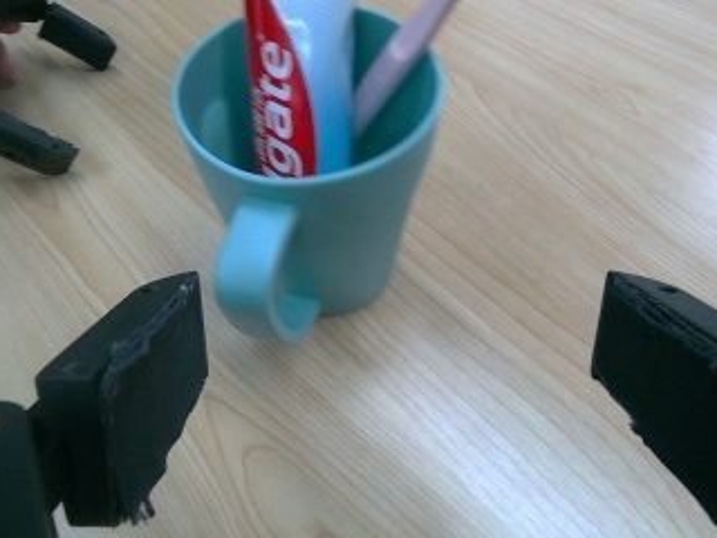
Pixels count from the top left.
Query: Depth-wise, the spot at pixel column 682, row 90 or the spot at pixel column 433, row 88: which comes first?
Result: spot at pixel column 433, row 88
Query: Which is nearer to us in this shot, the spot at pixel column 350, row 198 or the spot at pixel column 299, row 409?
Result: spot at pixel column 350, row 198
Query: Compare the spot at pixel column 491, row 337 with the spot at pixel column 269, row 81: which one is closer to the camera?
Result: spot at pixel column 269, row 81
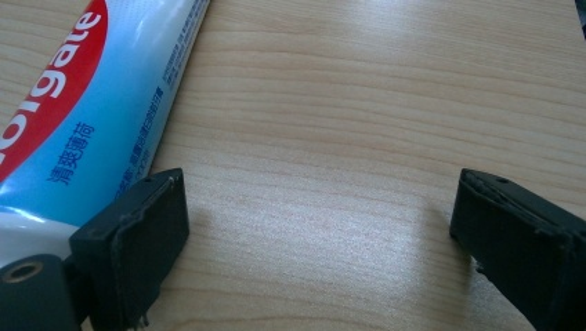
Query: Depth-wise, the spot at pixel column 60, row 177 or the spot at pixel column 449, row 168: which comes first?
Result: spot at pixel column 60, row 177
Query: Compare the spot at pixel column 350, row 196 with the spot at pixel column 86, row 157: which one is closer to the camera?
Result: spot at pixel column 86, row 157
